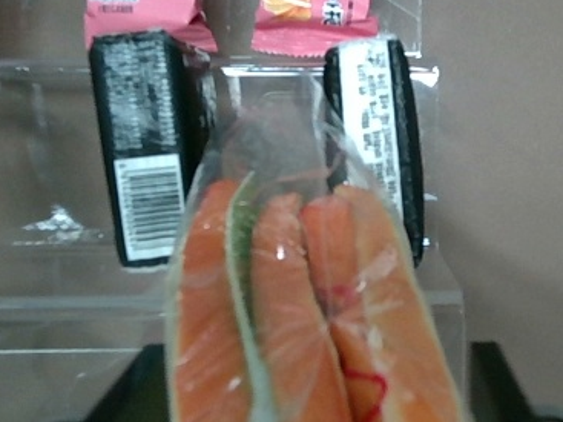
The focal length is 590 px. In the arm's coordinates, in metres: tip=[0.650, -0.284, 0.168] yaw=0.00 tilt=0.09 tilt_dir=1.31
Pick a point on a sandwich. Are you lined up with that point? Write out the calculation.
Sandwich: at (302, 353)
Going straight down, the gripper lands at: (341, 236)
Error right in the image ~ -0.001 m
Error up in the image ~ 0.020 m (measured in the arm's xy plane; from this camera angle, the point appears below the landing spot)
Image right, in the arm's axes = (cos(yaw), sin(yaw)) = (cos(0.00), sin(0.00)) = (1.000, 0.000)
Image up, in the arm's axes = (-sin(yaw), cos(yaw)) = (0.000, 1.000)
Move = error right * image right + error up * image up = -0.001 * (1.000, 0.000) + 0.020 * (0.000, 1.000) = (-0.001, 0.020) m
New position = tip + move = (0.650, -0.284) + (-0.001, 0.020) = (0.649, -0.264) m
Distance to move = sqrt((-0.001)**2 + 0.020**2) = 0.02002 m
Lined up (within 0.02 m)? 0.02002 >= 0.02, so no
